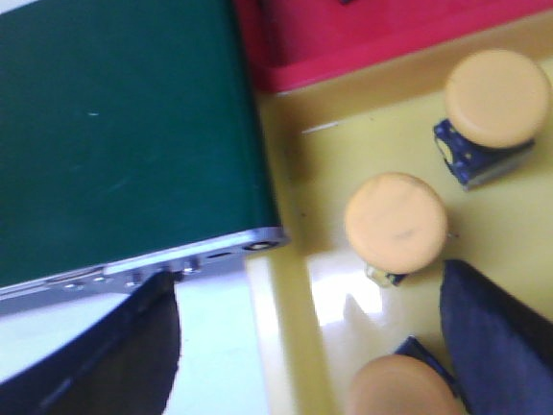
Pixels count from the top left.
- What's the approach-axis offset to the yellow button at (x=497, y=90) from the fingertips? A rough figure will do.
- 84 mm
- As seen by the hand camera, should the hand move up or down to line up on the red plastic tray at (x=303, y=37)?
- up
- How far must the end effector travel sideways and vertically to aim directly at the yellow button at (x=497, y=90)? A rough figure will do.
- 71 mm to the right, 37 mm up
- Check: the yellow tray at (x=534, y=228) lies to the left of the end effector?
- no
- What's the distance to the red plastic tray at (x=303, y=37) from the camera position? A rough figure will do.
- 293 mm
- Which side of the fingers is the red plastic tray at (x=303, y=37) on, and how far over? A rough figure will do.
- 5 mm to the left
- Tell me whether the jaws would still fall short of the yellow tray at (x=534, y=228) once pushed 270 mm along their axis.
- no
